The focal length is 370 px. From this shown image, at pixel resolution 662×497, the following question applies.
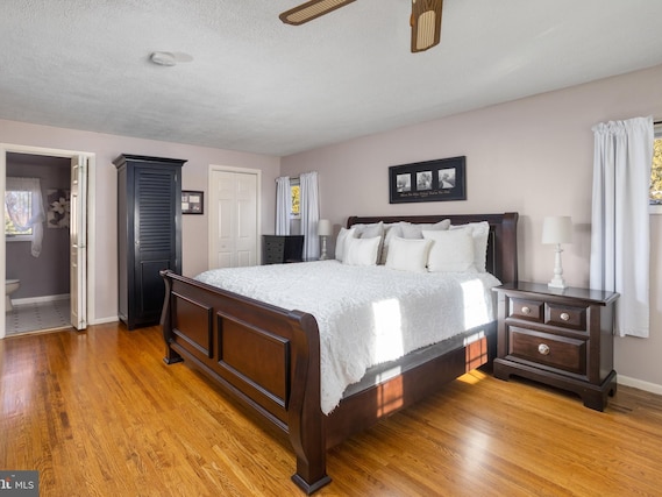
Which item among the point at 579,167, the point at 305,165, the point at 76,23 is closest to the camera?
the point at 76,23

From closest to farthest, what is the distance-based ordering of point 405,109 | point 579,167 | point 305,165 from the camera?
point 579,167 < point 405,109 < point 305,165

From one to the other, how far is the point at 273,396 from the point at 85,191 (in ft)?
12.5

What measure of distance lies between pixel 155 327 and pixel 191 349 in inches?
72.8

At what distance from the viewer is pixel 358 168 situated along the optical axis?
5024mm

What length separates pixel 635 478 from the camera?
1.85 metres

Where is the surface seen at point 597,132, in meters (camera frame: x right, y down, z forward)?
(2.09, -0.91, 2.94)

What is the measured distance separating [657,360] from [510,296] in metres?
1.11

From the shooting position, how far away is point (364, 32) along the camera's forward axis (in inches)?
88.7

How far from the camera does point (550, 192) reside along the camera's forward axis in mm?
3276

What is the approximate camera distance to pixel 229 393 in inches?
97.0

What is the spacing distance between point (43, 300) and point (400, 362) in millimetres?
6469

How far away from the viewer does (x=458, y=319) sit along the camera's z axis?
2800mm

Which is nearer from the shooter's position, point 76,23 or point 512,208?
point 76,23

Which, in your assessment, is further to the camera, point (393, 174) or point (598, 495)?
point (393, 174)

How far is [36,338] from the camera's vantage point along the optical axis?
4136mm

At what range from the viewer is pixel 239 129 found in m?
4.49

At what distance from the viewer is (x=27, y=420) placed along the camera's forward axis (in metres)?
2.36

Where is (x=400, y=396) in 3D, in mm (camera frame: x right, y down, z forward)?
(422, 892, 2260)

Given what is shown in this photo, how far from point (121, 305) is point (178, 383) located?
2.30 m

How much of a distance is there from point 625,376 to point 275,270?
9.87 ft

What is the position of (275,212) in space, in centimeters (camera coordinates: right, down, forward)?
(-95, -61, 634)

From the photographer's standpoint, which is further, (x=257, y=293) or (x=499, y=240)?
(x=499, y=240)
